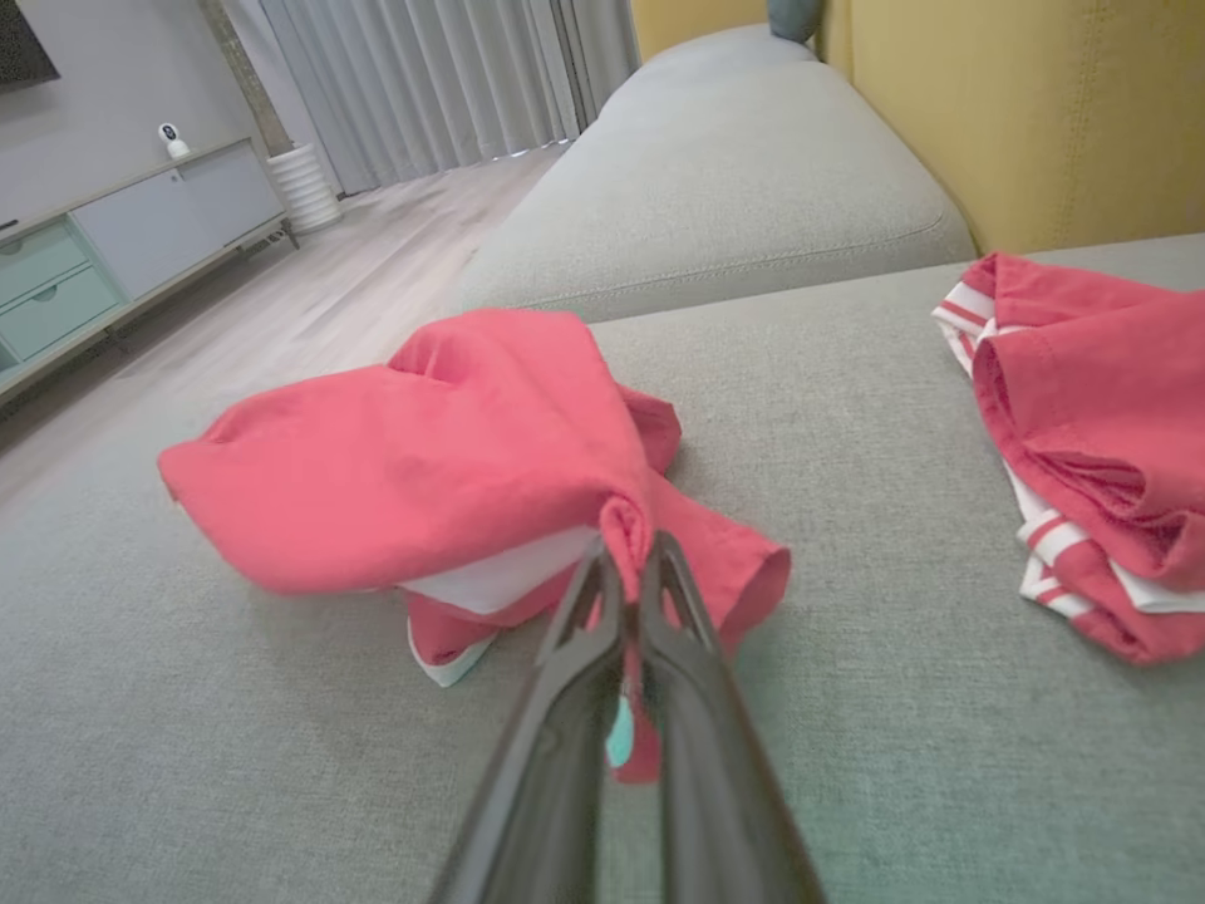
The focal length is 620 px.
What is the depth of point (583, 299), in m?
0.605
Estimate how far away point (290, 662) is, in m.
0.243
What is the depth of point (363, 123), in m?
3.534
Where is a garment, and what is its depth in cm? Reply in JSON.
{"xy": [423, 466], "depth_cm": 16.3}
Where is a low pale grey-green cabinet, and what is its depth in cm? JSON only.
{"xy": [10, 301], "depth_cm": 175.6}
